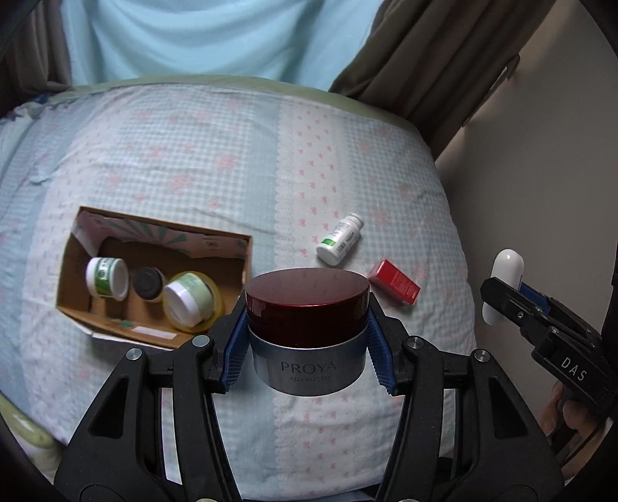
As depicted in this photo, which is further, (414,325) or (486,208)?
(486,208)

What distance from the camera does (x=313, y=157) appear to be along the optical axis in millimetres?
523

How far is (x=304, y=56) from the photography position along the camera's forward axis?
0.702 metres

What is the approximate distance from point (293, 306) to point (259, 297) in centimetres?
1.7

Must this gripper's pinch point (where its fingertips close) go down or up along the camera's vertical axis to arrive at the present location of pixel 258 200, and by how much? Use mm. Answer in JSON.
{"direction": "up", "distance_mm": 103}

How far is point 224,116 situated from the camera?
0.501m

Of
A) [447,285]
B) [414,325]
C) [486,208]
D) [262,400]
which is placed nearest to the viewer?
[262,400]

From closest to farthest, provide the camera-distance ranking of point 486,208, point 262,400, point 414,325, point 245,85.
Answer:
point 262,400
point 414,325
point 245,85
point 486,208

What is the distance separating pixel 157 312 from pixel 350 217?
1.274ft

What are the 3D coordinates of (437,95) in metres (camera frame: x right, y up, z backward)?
(0.456, 0.500, -0.643)

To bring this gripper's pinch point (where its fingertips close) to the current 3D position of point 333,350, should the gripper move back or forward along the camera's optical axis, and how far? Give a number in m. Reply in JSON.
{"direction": "back", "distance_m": 0.047}

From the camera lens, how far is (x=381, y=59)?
1.761ft

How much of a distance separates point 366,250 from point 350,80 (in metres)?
0.578

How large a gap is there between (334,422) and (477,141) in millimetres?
911

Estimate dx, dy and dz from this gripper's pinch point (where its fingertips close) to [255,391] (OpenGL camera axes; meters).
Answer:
(-0.085, -0.212, -0.184)

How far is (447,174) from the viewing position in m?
0.794

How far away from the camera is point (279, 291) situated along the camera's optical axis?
9.5 cm

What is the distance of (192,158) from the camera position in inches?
17.28

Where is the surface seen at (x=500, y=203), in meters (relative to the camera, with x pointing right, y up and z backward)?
(0.596, 0.102, -0.557)

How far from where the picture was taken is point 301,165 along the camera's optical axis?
50.4 cm

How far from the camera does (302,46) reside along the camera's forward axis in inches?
25.97

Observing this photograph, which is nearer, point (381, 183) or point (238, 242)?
point (238, 242)

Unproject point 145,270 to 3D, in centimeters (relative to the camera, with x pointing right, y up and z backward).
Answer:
(-25.0, -5.1, -29.8)

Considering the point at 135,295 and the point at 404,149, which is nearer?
the point at 135,295

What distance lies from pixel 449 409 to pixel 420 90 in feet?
3.060

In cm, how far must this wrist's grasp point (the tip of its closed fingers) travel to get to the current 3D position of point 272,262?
28.9

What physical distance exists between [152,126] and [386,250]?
0.619m
